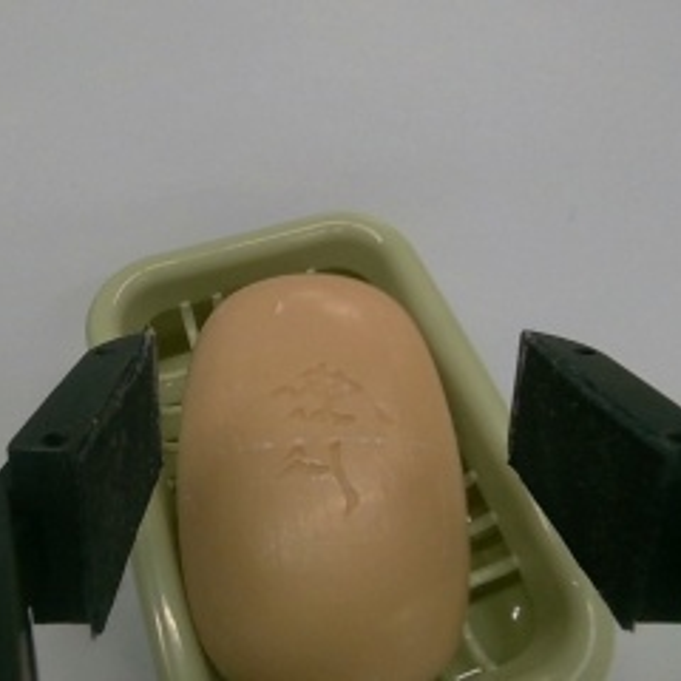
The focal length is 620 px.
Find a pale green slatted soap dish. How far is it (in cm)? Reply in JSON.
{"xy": [537, 622], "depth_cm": 12.0}
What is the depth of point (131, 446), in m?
0.082
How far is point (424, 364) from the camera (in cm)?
13.0
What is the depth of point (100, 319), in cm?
14.5
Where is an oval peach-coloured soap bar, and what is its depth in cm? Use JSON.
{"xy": [319, 489], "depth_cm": 11.0}
